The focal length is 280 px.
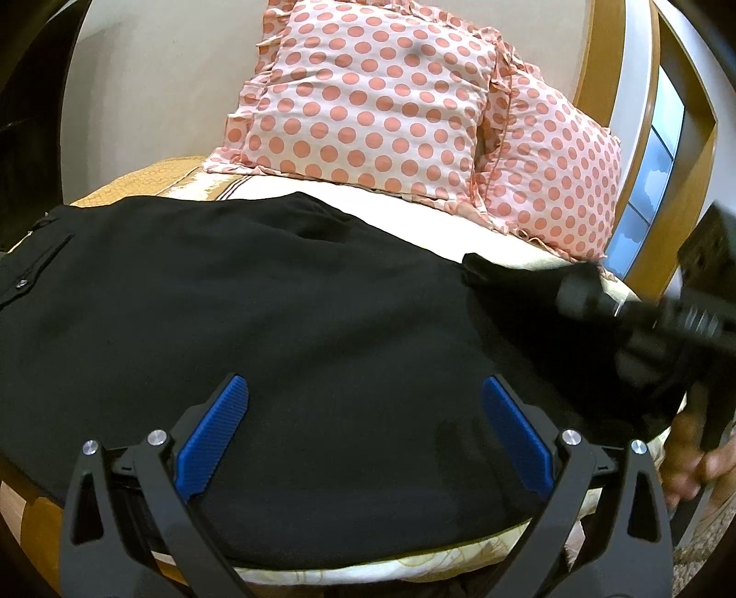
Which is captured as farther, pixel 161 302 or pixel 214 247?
pixel 214 247

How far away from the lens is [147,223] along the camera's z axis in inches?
6.20

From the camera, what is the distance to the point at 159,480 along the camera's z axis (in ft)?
0.145

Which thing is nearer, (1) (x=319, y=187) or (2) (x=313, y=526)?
(2) (x=313, y=526)

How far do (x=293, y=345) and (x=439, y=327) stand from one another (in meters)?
0.087

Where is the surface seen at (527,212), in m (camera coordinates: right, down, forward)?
(0.318, -0.175, 0.476)

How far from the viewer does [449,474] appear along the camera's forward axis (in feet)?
0.317

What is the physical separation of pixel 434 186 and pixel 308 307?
1.254ft

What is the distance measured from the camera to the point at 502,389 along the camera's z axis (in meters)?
0.094

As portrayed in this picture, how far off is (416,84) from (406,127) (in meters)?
0.092

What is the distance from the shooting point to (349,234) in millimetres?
231

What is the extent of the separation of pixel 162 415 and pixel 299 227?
0.169 metres

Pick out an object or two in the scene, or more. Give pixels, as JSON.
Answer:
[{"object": "bed", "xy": [414, 571]}, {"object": "wooden-framed window", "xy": [652, 175]}]

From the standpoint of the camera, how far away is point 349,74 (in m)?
0.355

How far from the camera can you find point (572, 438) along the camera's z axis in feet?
0.199

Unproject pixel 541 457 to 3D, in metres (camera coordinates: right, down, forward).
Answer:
(0.050, 0.045, 0.060)

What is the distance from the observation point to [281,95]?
35.5 cm

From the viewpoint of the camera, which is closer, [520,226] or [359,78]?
[359,78]
